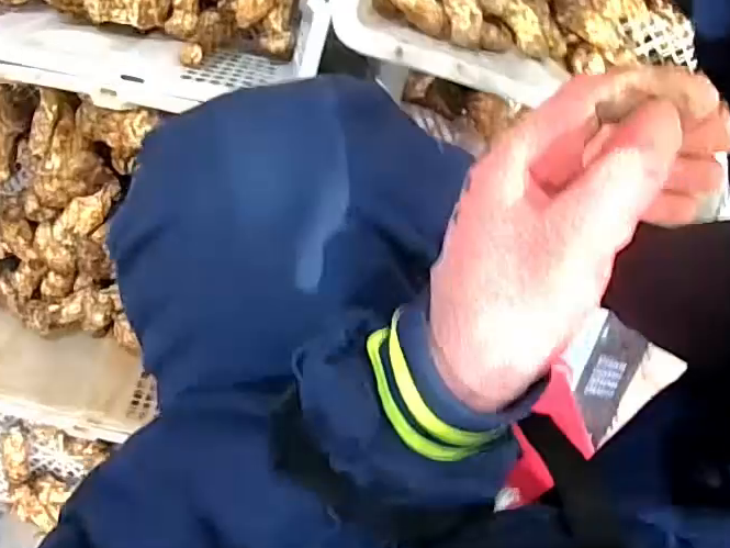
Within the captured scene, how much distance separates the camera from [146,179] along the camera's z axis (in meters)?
0.288

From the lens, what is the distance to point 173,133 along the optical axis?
28.5 cm

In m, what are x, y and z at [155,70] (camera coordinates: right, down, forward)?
(-0.190, -0.175, 0.562)

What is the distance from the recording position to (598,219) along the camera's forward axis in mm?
201

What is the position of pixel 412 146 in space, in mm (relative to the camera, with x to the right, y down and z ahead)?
(21, -58, 306)

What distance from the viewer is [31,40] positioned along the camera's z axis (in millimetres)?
564

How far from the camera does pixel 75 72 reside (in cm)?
54.1

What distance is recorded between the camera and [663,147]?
0.659 feet

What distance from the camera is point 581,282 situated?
0.671 feet

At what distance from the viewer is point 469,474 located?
0.249 m

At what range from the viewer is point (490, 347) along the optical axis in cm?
21.4
